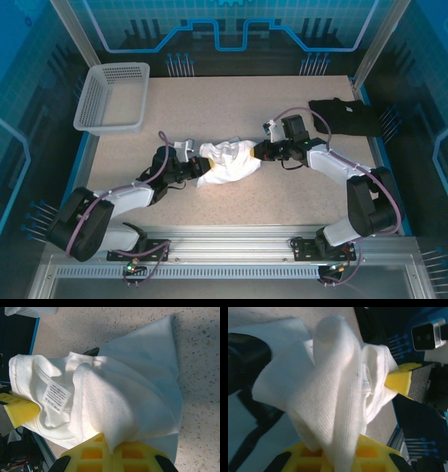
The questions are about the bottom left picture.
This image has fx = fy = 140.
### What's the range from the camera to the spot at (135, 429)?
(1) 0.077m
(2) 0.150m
1

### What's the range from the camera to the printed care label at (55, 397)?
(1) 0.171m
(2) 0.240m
1

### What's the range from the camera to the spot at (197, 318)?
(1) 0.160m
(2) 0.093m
1

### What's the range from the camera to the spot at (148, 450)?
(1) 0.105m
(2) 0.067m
2

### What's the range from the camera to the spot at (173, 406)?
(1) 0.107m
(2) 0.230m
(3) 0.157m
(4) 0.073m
3

